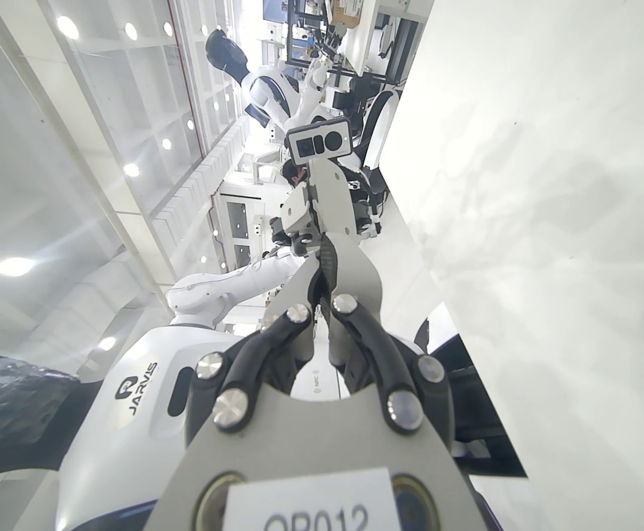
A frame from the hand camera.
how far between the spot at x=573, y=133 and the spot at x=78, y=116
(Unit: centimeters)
429.6 centimeters.

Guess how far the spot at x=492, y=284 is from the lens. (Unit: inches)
9.1 inches.

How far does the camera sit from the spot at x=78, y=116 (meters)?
2.657 meters.

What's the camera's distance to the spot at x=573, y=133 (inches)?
6.8 inches.

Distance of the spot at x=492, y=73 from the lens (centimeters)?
25.2 centimeters.

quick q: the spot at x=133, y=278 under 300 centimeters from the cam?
No.

